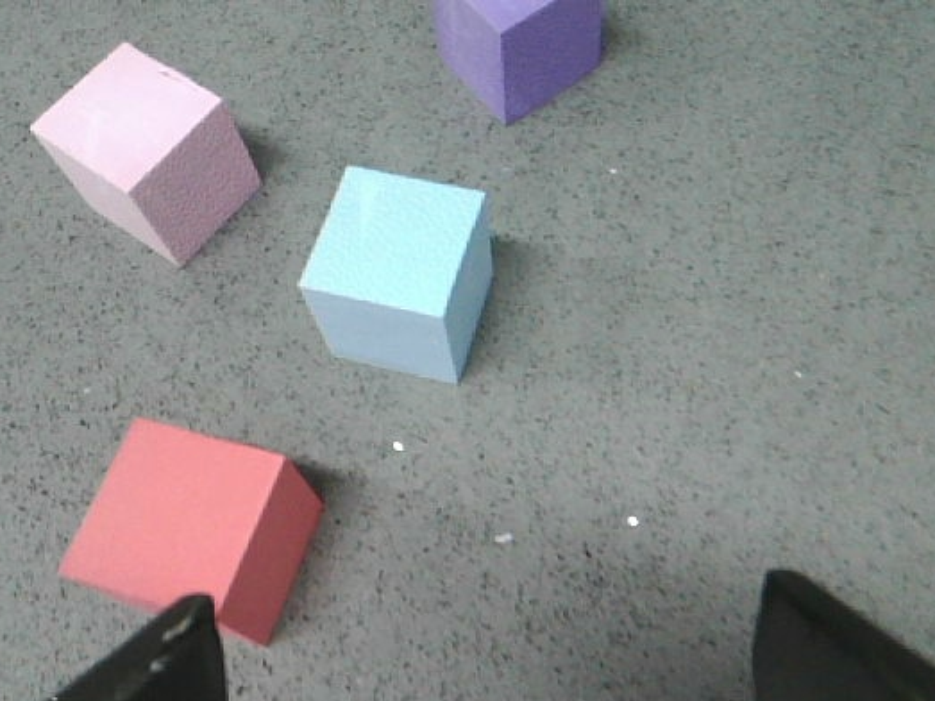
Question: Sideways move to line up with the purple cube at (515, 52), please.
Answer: Maybe 1.0 cm to the right.

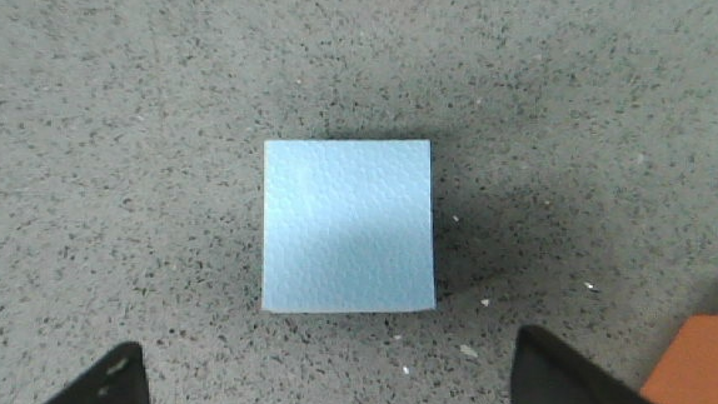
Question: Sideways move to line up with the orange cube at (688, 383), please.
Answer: Maybe 13.2 cm to the right.

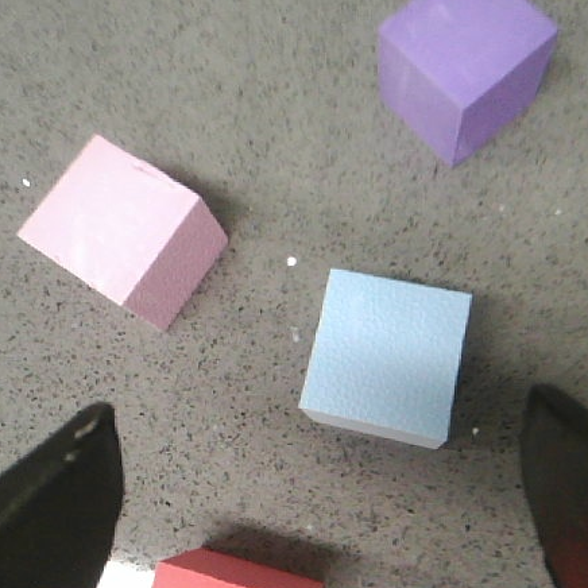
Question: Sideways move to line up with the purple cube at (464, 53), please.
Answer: Maybe 6.4 cm to the right.

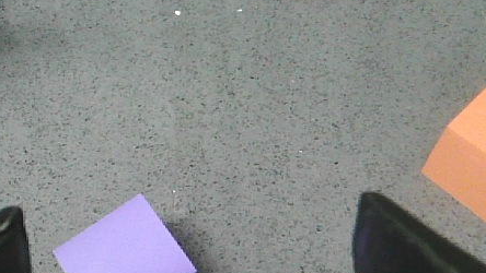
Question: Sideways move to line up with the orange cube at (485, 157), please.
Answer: Maybe 18.1 cm to the right.

